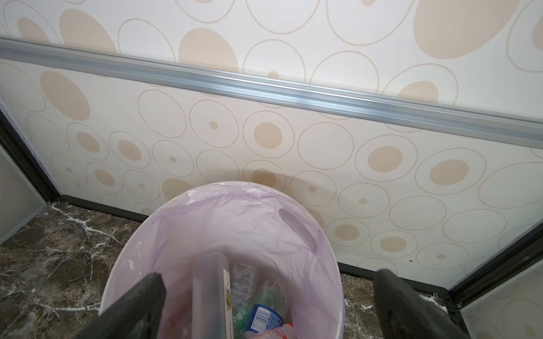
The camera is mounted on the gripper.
Operator: Work out whether the surface at (470, 324) or the blue-labelled bottle at (263, 317) is the more distant one.
Robot: the surface at (470, 324)
Operator: 0.2 meters — is the surface at (202, 222) closer than that to the camera? Write 1 for yes and 0 for no.
Robot: 0
Operator: Could you work out the distance between the blue-labelled bottle at (263, 317) and the surface at (48, 199), in metres?
Robot: 0.745 meters
Operator: Could you figure out which of the surface at (355, 10) and the surface at (190, 163) is farther away?
Robot: the surface at (190, 163)
